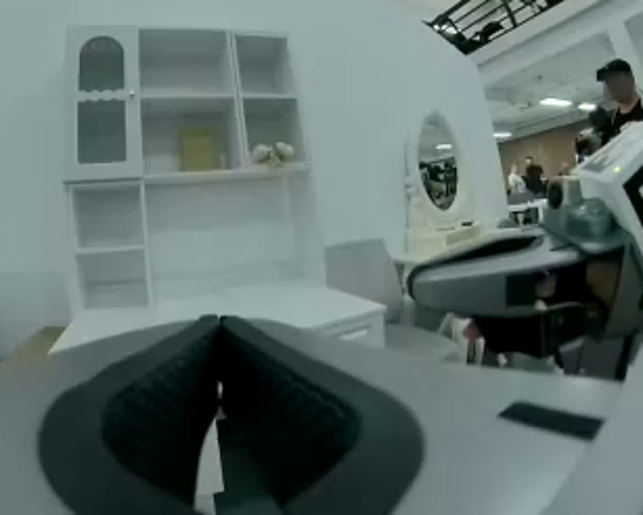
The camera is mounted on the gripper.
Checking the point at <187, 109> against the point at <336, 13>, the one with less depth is the point at <187, 109>.
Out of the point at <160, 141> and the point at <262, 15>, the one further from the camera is the point at <262, 15>.
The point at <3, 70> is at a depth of 0.76 metres.
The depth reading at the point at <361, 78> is 1.71 metres.
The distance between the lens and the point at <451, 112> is 2.12 metres.
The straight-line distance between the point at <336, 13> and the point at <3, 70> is 1.92 metres.
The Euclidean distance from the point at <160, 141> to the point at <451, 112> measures 1.95 metres.
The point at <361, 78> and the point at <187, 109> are 1.08 metres apart.
